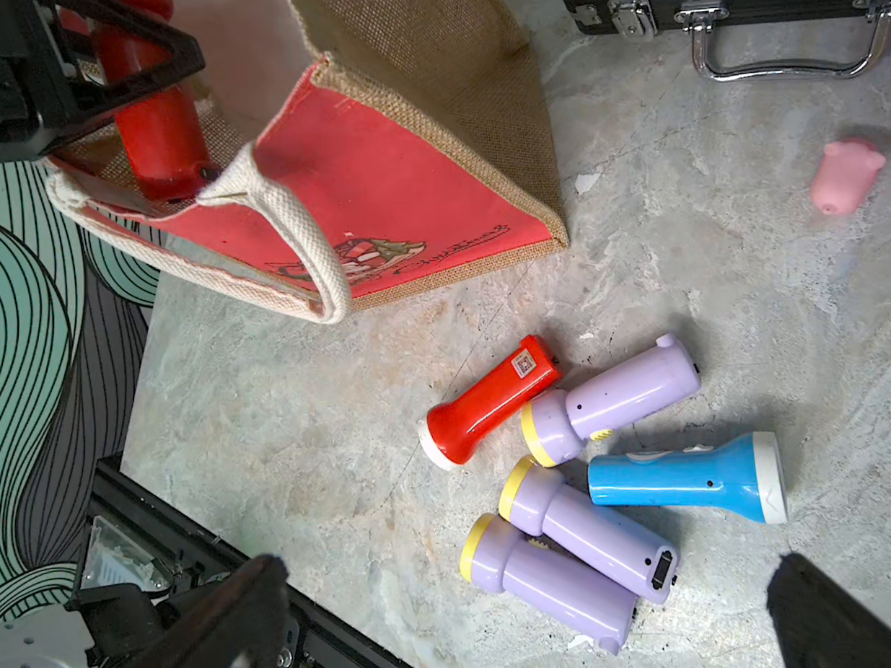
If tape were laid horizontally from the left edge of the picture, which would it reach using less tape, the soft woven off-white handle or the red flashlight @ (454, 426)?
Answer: the soft woven off-white handle
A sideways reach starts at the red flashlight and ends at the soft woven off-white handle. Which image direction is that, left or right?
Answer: left
